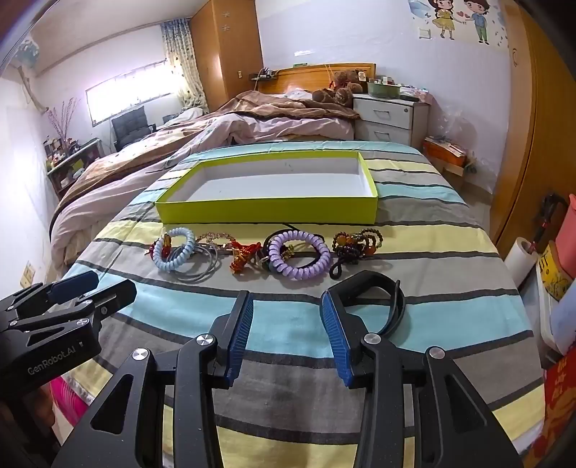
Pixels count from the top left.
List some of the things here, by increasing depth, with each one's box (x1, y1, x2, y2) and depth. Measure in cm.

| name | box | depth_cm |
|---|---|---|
| brown beaded bracelet | [329, 228, 383, 279] | 18.0 |
| purple coil hair tie | [269, 230, 331, 280] | 18.2 |
| red string bracelet | [230, 240, 261, 274] | 19.0 |
| light blue coil hair tie | [152, 228, 196, 271] | 20.4 |
| brown beaded bracelet | [196, 232, 236, 249] | 23.0 |
| green and white box | [156, 150, 378, 225] | 30.1 |
| gray nightstand | [354, 94, 429, 150] | 99.9 |
| orange box | [423, 138, 467, 167] | 104.8 |
| brown blanket | [50, 91, 360, 232] | 109.0 |
| black chair | [112, 106, 157, 152] | 191.0 |

